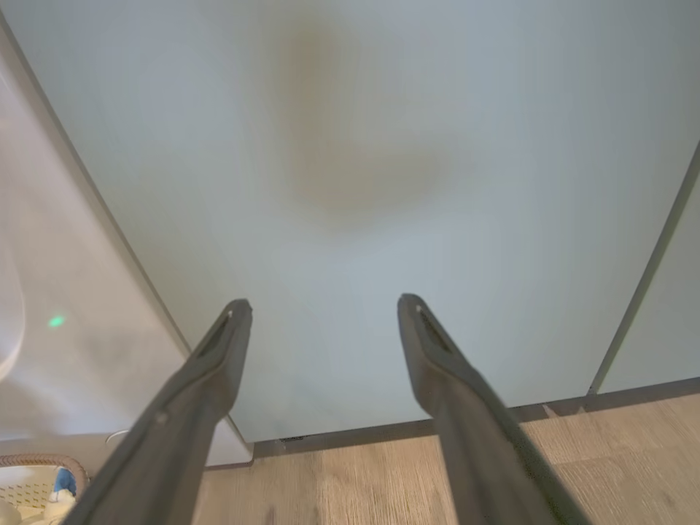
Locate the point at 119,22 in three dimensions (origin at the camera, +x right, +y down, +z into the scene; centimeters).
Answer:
(-12.2, -12.8, 17.5)

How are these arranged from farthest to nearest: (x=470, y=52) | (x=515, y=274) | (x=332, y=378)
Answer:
(x=332, y=378) → (x=515, y=274) → (x=470, y=52)

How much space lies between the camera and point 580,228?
288 mm

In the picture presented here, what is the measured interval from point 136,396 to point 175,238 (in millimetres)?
213

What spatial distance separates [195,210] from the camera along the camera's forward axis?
243mm

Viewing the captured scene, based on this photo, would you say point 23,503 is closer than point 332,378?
No

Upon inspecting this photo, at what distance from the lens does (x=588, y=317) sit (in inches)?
13.87

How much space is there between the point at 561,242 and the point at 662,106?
109 millimetres

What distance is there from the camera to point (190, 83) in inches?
7.74

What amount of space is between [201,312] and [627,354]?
43.9 cm

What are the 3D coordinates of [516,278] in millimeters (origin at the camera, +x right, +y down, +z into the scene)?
(140, 13, 312)

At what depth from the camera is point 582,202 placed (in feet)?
0.900

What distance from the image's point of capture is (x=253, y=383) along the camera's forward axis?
1.183ft

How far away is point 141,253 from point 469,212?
247mm

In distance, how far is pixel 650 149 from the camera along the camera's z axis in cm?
25.4

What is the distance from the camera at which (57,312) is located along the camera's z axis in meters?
0.282

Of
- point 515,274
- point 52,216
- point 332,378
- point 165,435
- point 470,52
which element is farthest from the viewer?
point 332,378

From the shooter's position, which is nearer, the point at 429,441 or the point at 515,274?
the point at 515,274

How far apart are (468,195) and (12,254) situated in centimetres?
34.3

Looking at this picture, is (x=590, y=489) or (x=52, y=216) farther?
(x=590, y=489)

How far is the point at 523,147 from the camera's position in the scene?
0.243m

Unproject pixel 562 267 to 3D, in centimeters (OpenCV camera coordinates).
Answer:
(17.8, 0.4, 31.0)

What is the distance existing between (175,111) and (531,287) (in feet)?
1.007
